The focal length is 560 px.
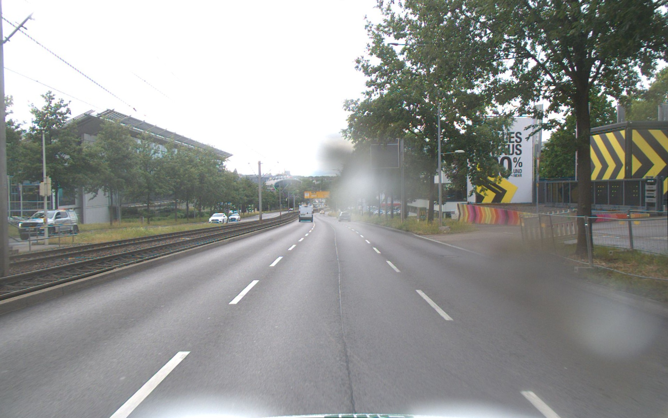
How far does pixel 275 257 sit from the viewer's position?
57.5 ft

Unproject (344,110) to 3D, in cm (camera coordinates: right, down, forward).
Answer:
(31, -583, 3621)

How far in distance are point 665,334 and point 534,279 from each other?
535cm

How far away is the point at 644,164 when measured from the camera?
41.5 metres

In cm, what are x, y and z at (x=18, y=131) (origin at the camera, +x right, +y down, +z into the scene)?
(-2330, -513, 4078)

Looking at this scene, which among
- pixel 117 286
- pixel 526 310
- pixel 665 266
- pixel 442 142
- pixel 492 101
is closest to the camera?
pixel 526 310

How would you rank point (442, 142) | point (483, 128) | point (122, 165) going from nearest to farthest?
point (483, 128), point (442, 142), point (122, 165)

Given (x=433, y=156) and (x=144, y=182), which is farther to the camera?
(x=144, y=182)

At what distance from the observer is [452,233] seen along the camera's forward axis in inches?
1240

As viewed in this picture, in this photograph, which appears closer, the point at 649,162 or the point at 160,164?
the point at 649,162

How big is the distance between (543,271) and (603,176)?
3527cm

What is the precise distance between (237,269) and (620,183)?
1189 inches

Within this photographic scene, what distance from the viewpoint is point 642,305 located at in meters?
9.03

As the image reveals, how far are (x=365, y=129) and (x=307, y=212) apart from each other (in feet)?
142

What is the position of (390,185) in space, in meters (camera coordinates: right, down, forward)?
(5.26, -1.94, 57.97)

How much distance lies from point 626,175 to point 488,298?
122 feet

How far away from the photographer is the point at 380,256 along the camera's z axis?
59.0ft

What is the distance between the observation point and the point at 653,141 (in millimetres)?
41454

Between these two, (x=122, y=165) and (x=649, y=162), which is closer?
(x=649, y=162)

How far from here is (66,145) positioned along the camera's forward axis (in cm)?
5017

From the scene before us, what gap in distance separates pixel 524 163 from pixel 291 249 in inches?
1280

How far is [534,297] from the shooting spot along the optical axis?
32.6ft

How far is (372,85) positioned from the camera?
1598 inches
